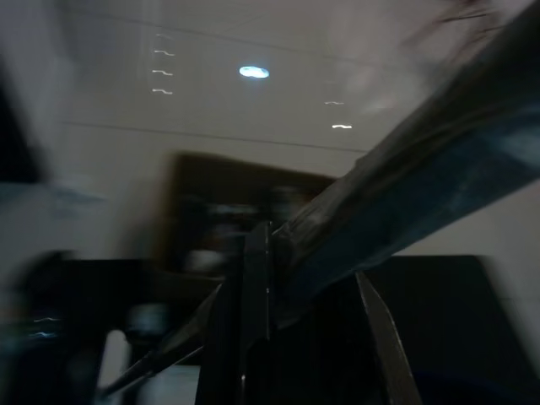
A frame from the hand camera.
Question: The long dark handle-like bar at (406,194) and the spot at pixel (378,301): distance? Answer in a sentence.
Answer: The vector from the long dark handle-like bar at (406,194) to the spot at pixel (378,301) has a length of 2.4cm.

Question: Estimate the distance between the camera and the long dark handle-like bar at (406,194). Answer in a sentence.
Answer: In camera coordinates, the long dark handle-like bar at (406,194) has a depth of 6.7cm.

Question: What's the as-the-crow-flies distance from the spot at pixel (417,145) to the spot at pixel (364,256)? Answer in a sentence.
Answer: The real-world distance between the spot at pixel (417,145) and the spot at pixel (364,256) is approximately 2.4cm.

